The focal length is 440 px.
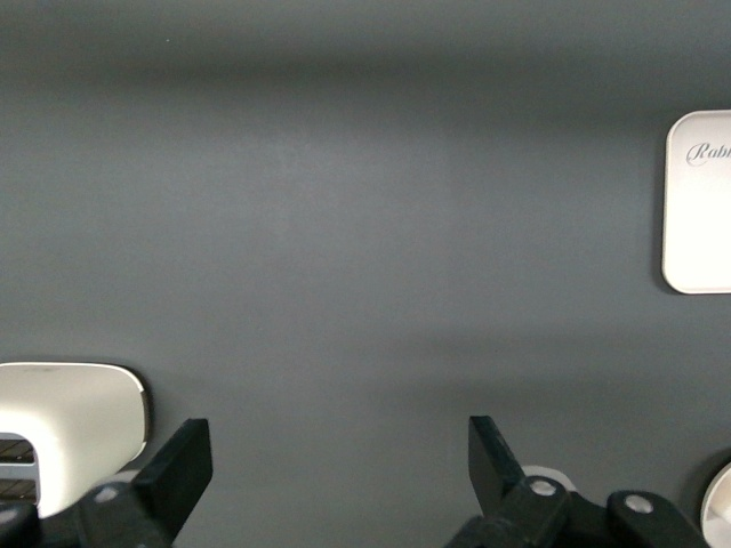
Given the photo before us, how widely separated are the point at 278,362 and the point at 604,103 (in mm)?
531

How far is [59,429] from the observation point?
17.57 inches

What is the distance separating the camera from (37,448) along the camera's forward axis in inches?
17.31

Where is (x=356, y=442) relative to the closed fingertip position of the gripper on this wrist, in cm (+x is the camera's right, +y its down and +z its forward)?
(-0.6, 15.8, 43.0)

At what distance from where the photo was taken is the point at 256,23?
21.82 inches

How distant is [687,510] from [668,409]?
5.56 inches

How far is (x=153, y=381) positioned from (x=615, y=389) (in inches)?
24.23

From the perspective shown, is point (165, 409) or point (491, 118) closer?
point (491, 118)

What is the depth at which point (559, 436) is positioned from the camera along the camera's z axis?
58.3 cm

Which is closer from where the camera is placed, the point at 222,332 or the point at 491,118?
the point at 491,118

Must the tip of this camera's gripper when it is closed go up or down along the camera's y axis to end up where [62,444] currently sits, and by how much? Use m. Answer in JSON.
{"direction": "down", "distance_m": 0.106}

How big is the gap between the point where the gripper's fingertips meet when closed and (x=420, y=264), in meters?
0.42

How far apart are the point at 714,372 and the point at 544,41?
0.48m

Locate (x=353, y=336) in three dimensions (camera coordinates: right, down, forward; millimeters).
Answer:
(-20, 75, 583)

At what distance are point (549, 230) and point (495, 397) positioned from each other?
22.9 cm

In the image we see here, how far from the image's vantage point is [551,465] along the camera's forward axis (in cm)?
58.6

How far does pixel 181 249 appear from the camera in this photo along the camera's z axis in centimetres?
58.2

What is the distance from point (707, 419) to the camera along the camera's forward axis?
22.56 inches

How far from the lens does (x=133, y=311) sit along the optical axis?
1.940ft

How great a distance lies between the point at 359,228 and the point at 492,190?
0.18 metres

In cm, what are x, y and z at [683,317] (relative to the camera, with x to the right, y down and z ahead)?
(40.4, 5.0, 56.4)

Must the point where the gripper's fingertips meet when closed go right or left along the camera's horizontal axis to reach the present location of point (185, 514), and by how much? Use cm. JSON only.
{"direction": "left", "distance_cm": 4.4}

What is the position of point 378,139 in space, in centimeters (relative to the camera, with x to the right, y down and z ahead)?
(1.2, -17.6, 56.0)

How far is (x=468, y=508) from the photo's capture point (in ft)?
1.95
